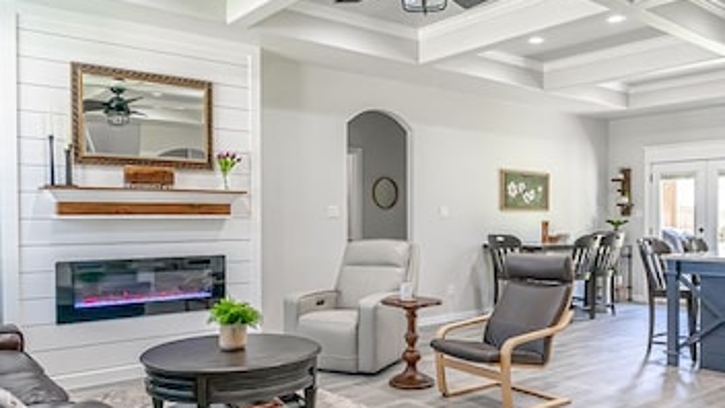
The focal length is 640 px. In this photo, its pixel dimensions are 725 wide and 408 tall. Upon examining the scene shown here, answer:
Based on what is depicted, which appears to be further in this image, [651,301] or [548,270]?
[651,301]

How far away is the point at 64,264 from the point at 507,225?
521cm

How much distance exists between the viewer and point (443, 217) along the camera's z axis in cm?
754

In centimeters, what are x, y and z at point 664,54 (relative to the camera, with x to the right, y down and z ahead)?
(303, -150, 624)

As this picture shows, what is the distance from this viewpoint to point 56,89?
16.2ft

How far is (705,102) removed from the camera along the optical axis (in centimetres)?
785

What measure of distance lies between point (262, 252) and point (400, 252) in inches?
52.8

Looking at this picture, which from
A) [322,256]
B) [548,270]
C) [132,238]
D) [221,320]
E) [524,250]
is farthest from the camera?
[524,250]

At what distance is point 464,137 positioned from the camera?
776 cm

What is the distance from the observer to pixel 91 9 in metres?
4.86

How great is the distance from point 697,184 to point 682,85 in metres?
1.49

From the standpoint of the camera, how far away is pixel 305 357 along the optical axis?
3.63m

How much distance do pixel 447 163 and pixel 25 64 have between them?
438 cm

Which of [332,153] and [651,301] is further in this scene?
[332,153]

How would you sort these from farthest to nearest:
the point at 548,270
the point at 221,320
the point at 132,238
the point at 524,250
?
1. the point at 524,250
2. the point at 132,238
3. the point at 548,270
4. the point at 221,320

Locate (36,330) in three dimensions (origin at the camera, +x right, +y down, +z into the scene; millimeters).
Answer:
(-2299, 910, 4815)

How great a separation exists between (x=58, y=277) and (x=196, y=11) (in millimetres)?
2180

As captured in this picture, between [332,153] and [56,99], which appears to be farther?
[332,153]

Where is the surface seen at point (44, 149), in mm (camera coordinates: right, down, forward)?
(-2248, -380, 4884)

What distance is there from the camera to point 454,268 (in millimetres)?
7656

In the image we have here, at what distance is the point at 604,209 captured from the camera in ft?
31.0

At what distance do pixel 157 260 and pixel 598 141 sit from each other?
6.79 meters

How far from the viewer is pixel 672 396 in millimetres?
4221
